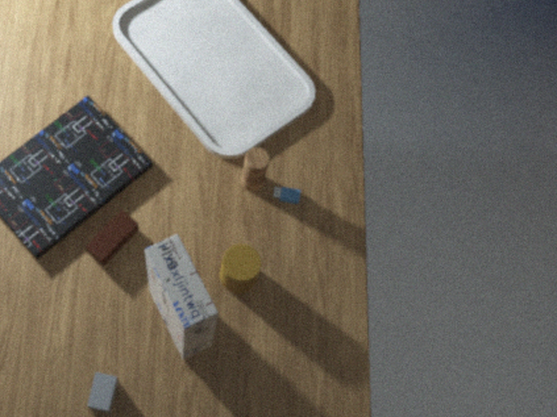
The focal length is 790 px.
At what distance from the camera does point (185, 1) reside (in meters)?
1.129

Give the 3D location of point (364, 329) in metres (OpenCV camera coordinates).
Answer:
(0.102, 0.147, 0.992)

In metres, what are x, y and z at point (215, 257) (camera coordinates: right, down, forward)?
(-0.080, 0.061, 1.002)

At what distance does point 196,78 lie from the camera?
1087mm

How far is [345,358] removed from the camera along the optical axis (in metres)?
0.977

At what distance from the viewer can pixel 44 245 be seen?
3.156ft

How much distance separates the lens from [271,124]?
1.075 meters

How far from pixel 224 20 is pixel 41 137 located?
1.025 ft

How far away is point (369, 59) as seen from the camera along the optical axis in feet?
6.788

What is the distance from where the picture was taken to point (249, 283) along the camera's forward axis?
0.952 metres

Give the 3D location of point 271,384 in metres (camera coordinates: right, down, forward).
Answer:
(-0.009, 0.209, 0.954)

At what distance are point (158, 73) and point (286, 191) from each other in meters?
0.245

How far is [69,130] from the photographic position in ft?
3.350

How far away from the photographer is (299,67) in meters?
1.099

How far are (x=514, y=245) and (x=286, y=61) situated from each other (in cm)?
102.2
